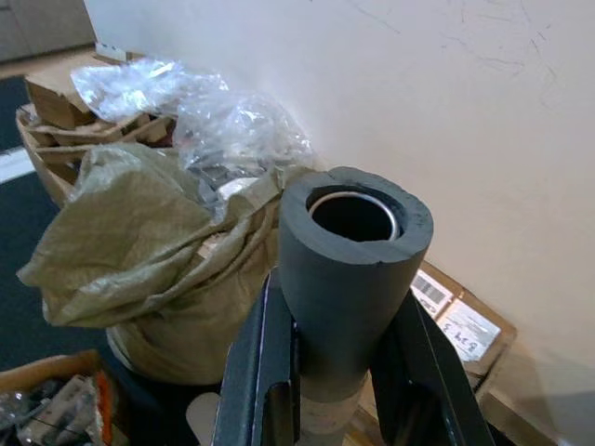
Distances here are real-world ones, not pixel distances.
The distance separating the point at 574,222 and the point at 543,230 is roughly 43 millimetres.
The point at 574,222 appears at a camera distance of 515 millimetres.
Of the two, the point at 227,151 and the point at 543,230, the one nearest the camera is the point at 543,230.
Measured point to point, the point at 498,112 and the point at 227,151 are 518 millimetres apart.
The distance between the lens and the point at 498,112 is 518 millimetres.
